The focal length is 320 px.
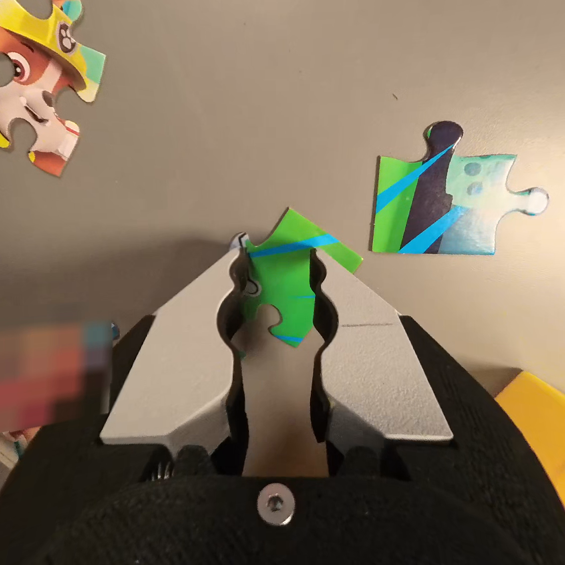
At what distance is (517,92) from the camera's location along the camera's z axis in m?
0.132

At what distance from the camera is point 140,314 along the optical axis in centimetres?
17.2

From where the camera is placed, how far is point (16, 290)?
6.73 inches

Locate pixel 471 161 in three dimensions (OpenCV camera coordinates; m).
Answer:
(0.082, -0.053, 0.141)

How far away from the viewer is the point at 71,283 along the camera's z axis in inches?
6.63

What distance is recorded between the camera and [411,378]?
2.98 inches

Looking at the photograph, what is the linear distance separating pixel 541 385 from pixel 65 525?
0.188 meters

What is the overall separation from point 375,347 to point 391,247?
82 millimetres

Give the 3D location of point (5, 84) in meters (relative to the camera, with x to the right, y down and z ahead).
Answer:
(-0.122, -0.088, 0.140)

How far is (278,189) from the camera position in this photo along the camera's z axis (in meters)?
0.149

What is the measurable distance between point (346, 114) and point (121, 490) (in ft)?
0.482

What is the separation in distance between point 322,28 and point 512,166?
0.099m

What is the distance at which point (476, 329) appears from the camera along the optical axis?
16.5 cm

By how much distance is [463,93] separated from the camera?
13.3 centimetres

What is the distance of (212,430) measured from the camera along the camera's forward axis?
0.070 meters

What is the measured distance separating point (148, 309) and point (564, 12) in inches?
8.63

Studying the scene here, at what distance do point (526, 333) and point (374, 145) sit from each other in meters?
0.121

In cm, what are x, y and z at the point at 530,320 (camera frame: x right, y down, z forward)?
(12.3, 1.9, 16.2)
